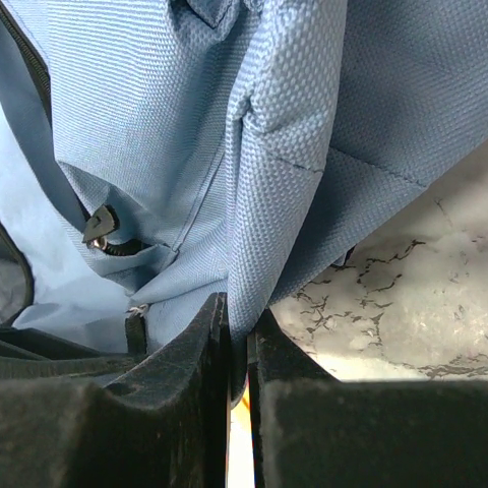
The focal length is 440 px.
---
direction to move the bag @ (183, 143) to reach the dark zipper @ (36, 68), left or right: left
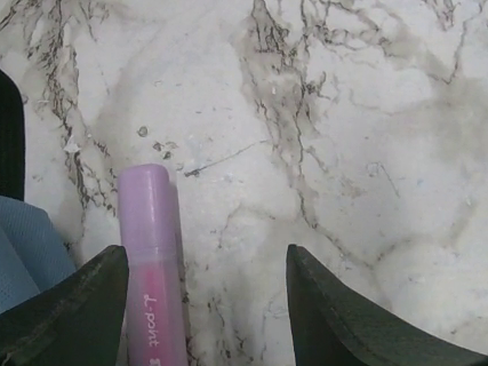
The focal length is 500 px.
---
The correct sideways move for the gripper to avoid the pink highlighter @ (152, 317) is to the right.
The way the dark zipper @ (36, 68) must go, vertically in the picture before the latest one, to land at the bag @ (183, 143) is down.
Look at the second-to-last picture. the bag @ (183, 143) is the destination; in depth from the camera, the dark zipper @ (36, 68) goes closer
